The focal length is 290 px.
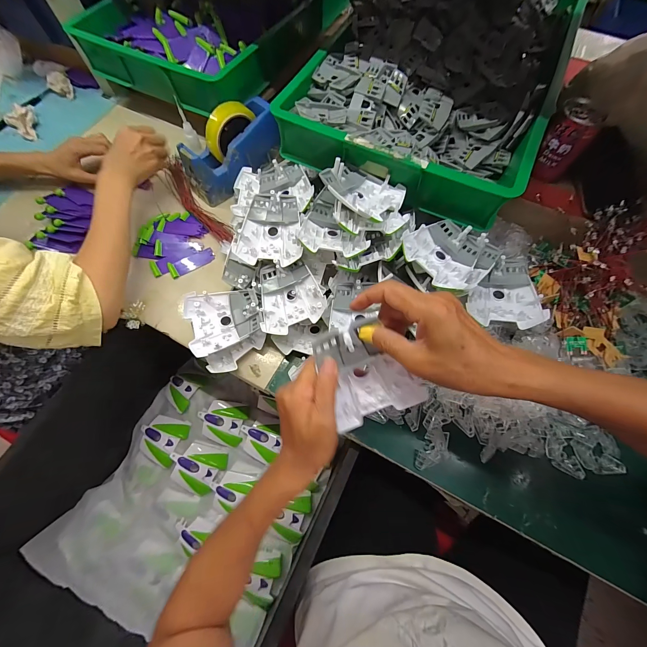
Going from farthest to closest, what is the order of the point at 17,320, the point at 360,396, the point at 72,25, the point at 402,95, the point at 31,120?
the point at 31,120 → the point at 72,25 → the point at 402,95 → the point at 17,320 → the point at 360,396

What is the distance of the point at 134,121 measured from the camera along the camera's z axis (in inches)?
25.78

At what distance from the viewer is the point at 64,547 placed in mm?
555

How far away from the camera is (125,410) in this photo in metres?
0.638

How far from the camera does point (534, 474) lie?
38.4 cm

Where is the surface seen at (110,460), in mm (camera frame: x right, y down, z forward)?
(-474, 306, 641)

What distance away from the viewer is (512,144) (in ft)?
1.425

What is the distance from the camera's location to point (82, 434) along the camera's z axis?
0.554m

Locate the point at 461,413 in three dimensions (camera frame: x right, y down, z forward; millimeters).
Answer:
(191, 124, 399)

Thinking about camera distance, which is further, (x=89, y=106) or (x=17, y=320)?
(x=89, y=106)

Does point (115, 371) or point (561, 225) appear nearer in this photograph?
point (561, 225)

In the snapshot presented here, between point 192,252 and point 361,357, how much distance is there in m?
0.390

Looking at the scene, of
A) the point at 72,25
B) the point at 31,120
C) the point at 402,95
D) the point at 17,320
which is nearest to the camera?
the point at 17,320

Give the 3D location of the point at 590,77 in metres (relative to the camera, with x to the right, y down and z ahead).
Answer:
(0.434, -0.399, 0.468)

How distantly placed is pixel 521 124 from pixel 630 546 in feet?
1.881

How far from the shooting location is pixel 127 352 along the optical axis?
0.611 meters

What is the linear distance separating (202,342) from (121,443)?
1.426 feet

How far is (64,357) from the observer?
52.7 centimetres

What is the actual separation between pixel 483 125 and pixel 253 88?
1.409 feet

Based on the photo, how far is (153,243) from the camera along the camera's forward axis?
1.688 ft

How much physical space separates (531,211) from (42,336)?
0.742 m

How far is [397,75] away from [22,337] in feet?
2.040

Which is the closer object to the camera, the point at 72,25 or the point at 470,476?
the point at 470,476
